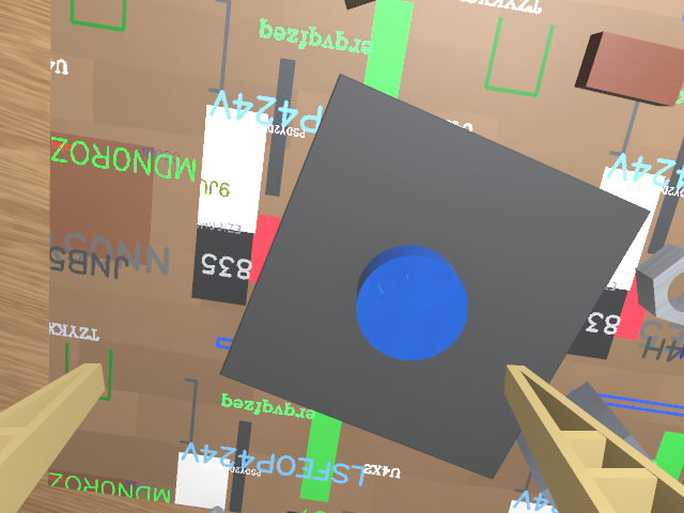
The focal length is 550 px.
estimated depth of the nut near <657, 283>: 298 millimetres
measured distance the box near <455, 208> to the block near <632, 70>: 110 millimetres
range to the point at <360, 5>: 283 millimetres
